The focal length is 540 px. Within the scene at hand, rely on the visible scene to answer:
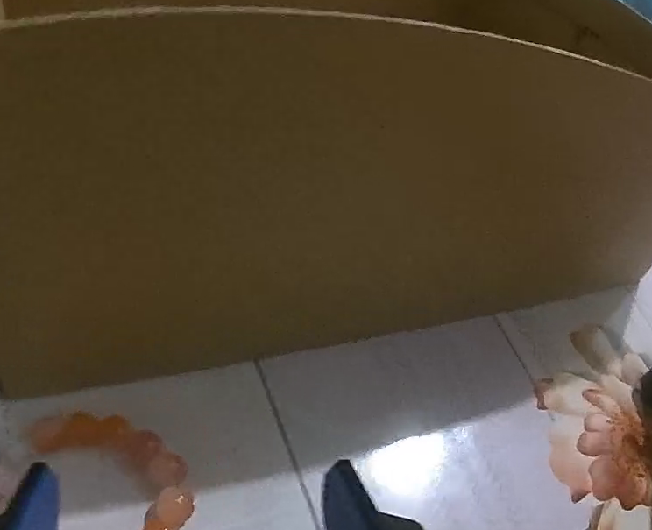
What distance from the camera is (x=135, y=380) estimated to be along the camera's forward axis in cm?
15.2

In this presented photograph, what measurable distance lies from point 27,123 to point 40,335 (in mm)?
63

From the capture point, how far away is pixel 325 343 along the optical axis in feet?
0.58

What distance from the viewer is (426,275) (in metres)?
0.17

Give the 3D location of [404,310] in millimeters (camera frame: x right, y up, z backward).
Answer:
(26, -14, -178)

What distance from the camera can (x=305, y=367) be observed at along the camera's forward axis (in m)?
0.17

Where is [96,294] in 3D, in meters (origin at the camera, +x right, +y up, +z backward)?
(-0.053, -0.006, -0.118)

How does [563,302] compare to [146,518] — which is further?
[563,302]

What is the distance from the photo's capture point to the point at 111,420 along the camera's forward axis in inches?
5.35

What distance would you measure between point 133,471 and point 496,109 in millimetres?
130

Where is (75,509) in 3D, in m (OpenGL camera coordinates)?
(-0.064, -0.065, -0.120)

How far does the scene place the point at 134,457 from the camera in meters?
0.13

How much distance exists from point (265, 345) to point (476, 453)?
0.08 metres

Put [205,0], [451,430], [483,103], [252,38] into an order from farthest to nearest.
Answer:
[205,0], [451,430], [483,103], [252,38]

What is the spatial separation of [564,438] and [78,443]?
0.17m

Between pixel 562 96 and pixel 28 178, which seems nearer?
pixel 28 178

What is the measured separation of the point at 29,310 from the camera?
112 mm

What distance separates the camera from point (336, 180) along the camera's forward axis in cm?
11.8

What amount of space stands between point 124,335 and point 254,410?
47 millimetres

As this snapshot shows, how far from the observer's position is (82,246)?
10.5cm

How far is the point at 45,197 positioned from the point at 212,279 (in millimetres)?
48

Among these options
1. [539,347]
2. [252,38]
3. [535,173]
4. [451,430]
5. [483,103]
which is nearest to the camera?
[252,38]

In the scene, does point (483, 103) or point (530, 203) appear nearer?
point (483, 103)
